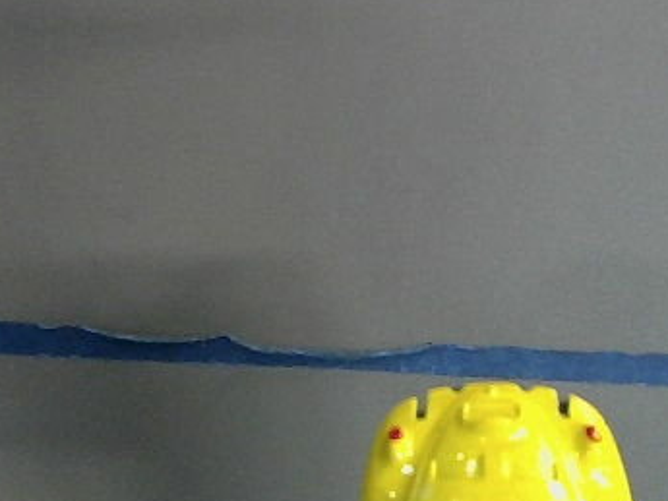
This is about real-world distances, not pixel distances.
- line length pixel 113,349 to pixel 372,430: 8 cm
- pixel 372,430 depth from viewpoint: 28 cm
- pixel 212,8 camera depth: 29 cm
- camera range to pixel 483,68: 28 cm
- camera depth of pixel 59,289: 29 cm
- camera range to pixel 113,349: 29 cm
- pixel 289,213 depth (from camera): 28 cm
